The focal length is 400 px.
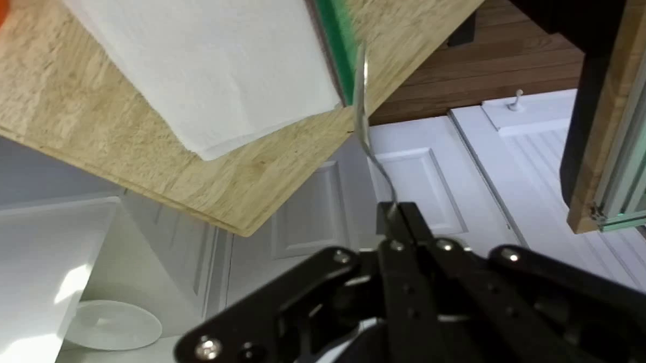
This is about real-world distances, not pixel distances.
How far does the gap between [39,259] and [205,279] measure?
36.3 cm

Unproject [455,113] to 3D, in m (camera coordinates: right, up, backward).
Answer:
(0.482, 0.249, -1.440)

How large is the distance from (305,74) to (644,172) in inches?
17.56

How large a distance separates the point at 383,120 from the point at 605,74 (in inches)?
39.21

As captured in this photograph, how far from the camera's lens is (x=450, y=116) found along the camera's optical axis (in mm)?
1442

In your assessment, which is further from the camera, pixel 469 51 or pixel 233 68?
pixel 469 51

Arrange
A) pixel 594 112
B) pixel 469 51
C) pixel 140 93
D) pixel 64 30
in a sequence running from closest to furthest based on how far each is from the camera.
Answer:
pixel 64 30
pixel 140 93
pixel 594 112
pixel 469 51

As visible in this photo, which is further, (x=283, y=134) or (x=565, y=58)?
(x=565, y=58)

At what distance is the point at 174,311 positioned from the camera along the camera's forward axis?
2.381 ft

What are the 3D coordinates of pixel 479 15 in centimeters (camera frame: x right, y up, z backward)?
(48.2, 51.4, -122.0)

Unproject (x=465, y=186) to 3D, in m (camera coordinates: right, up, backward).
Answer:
(0.430, -0.015, -1.198)

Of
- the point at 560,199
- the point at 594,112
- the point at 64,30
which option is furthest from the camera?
the point at 560,199

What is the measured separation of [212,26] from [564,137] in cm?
131.0

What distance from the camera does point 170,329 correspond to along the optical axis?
0.765 metres

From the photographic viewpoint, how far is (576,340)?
10.1 cm

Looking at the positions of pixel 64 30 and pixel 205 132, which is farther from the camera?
pixel 205 132

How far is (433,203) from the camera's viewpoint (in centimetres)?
116.9

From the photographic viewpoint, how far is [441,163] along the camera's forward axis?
1.286m

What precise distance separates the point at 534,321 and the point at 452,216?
1091 mm

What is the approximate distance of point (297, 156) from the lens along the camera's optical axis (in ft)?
1.267

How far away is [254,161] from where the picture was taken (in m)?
0.388

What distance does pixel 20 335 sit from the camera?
0.427m

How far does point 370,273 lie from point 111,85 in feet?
0.977
